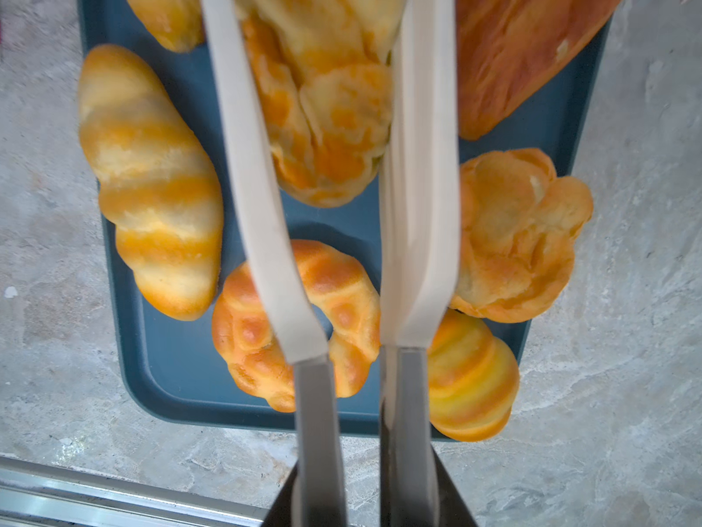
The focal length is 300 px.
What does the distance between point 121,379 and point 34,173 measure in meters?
0.134

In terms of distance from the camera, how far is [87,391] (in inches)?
8.57

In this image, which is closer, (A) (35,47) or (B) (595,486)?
(A) (35,47)

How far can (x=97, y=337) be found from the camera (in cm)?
20.9

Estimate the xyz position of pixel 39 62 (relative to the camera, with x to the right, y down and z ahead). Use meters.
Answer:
(-0.170, -0.103, 0.177)

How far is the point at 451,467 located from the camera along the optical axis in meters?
0.233

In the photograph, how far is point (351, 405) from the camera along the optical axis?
21.6 centimetres

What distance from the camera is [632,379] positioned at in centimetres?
21.7

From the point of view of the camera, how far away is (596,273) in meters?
0.201

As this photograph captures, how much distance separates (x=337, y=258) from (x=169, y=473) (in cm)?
21.9

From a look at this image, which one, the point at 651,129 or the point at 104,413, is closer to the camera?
the point at 651,129

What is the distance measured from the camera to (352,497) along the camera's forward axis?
0.783ft

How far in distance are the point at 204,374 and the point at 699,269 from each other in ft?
1.177

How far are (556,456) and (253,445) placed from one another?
25.0cm

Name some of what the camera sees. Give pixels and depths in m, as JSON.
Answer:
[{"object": "tray", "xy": [174, 365], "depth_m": 0.210}]

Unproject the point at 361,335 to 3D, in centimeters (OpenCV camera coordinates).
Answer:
(0.7, 4.1, 17.7)

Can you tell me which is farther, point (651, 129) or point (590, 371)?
point (590, 371)

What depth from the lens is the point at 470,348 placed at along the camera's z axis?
0.168m
